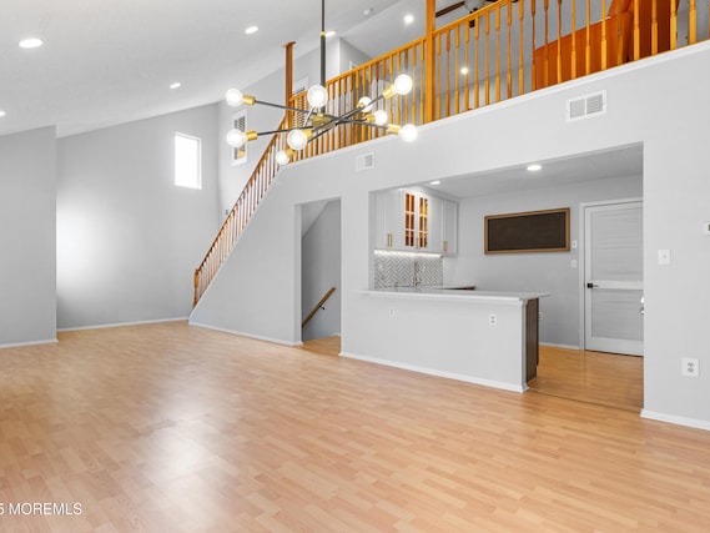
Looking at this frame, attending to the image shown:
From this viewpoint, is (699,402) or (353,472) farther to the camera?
(699,402)

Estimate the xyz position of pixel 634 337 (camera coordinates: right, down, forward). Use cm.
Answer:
(388, 98, 555)

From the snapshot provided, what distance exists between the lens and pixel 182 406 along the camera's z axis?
146 inches

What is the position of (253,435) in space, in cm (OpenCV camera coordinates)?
(-76, 127, 305)

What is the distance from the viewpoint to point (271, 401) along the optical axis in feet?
12.5

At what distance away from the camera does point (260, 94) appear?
9.35m

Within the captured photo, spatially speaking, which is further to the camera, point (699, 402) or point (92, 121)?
point (92, 121)

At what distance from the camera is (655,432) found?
3.01 meters

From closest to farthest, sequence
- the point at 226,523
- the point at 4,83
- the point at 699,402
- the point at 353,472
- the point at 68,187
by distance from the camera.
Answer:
1. the point at 226,523
2. the point at 353,472
3. the point at 699,402
4. the point at 4,83
5. the point at 68,187

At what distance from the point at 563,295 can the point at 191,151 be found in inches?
361

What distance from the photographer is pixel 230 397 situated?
3.94 metres

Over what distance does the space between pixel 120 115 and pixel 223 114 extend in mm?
3766

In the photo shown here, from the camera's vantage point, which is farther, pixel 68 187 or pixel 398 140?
pixel 68 187

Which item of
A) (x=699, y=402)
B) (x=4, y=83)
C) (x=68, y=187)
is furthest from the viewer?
(x=68, y=187)

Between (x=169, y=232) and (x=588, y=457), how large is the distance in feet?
31.5

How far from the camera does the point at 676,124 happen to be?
316 cm

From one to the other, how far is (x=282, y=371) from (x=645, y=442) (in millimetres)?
3604

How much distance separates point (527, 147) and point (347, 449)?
321 cm

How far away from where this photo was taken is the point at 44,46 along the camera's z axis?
343cm

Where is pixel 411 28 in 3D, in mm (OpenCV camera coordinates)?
(978, -4135, 6984)

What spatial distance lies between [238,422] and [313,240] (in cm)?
481

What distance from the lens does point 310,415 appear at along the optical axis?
3453mm

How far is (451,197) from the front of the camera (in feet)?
23.2
